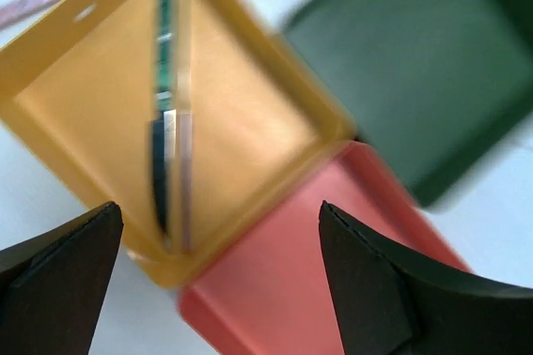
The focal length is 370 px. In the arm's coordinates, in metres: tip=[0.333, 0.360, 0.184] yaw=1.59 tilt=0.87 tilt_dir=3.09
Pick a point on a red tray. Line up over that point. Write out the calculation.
Red tray: at (310, 278)
Going straight down, the gripper lands at: (209, 184)
Gap right in the picture: about 0.092 m
Gap up in the picture: about -0.085 m
Picture right, in the arm's axes = (cos(yaw), sin(yaw)) = (cos(1.59), sin(1.59)) = (-0.019, 1.000)
Picture up, in the arm's axes = (-sin(yaw), cos(yaw)) = (-1.000, -0.019)
Move = gap right * picture right + gap up * picture up = 0.092 * (-0.019, 1.000) + (-0.085) * (-1.000, -0.019) = (0.083, 0.094) m
Target = tip + move = (0.333, 0.360) + (0.083, 0.094) = (0.416, 0.454) m
Distance to move = sqrt(0.083^2 + 0.094^2) = 0.125 m
Already lined up (within 0.02 m)? 0.125 >= 0.02, so no
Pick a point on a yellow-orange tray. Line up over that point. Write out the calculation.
Yellow-orange tray: at (74, 118)
Going straight down, the gripper lands at: (209, 184)
Gap right in the picture: about -0.114 m
Gap up in the picture: about 0.054 m
Picture right, in the arm's axes = (cos(yaw), sin(yaw)) = (cos(1.59), sin(1.59)) = (-0.019, 1.000)
Picture up, in the arm's axes = (-sin(yaw), cos(yaw)) = (-1.000, -0.019)
Move = gap right * picture right + gap up * picture up = -0.114 * (-0.019, 1.000) + 0.054 * (-1.000, -0.019) = (-0.052, -0.115) m
Target = tip + move = (0.333, 0.360) + (-0.052, -0.115) = (0.281, 0.245) m
Distance to move = sqrt((-0.052)^2 + (-0.115)^2) = 0.126 m
Already lined up (within 0.02 m)? 0.126 >= 0.02, so no
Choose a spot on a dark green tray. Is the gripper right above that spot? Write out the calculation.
Dark green tray: at (413, 61)
Going straight down, the gripper lands at: (209, 184)
Gap right in the picture: about 0.182 m
Gap up in the picture: about 0.114 m
Picture right, in the arm's axes = (cos(yaw), sin(yaw)) = (cos(1.59), sin(1.59)) = (-0.019, 1.000)
Picture up, in the arm's axes = (-sin(yaw), cos(yaw)) = (-1.000, -0.019)
Move = gap right * picture right + gap up * picture up = 0.182 * (-0.019, 1.000) + 0.114 * (-1.000, -0.019) = (-0.117, 0.180) m
Target = tip + move = (0.333, 0.360) + (-0.117, 0.180) = (0.216, 0.540) m
Distance to move = sqrt((-0.117)^2 + 0.180^2) = 0.215 m
Lined up (within 0.02 m)? 0.215 >= 0.02, so no
